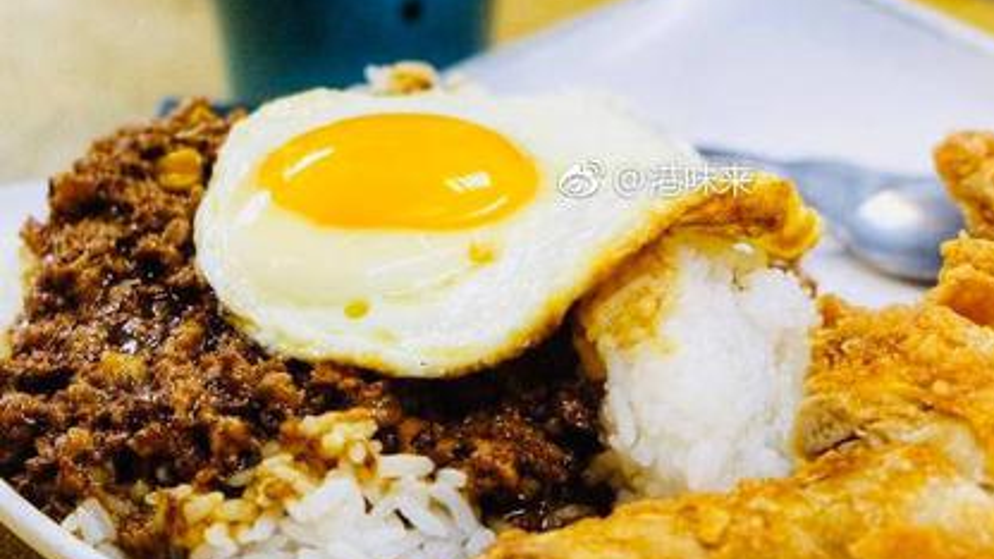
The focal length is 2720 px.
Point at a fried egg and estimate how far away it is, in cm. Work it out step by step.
Pixel: (426, 223)
Opposite edges: (197, 252), (703, 194)
Size in the image = sqrt((703 - 197)^2 + (252 - 194)^2) = 509 px
True size ≈ 8.4 cm
Depth = focal length * true size / size in the image = 2720 * 8.4 / 509 = 44.9 cm
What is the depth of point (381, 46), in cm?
59.1
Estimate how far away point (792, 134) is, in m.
0.570
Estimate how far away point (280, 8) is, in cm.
58.1
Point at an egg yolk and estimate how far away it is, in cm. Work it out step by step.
Pixel: (400, 173)
Opposite edges: (259, 175), (536, 175)
Size in the image = 536 - 259 = 277 px
True size ≈ 4.7 cm
Depth = focal length * true size / size in the image = 2720 * 4.7 / 277 = 46.2 cm
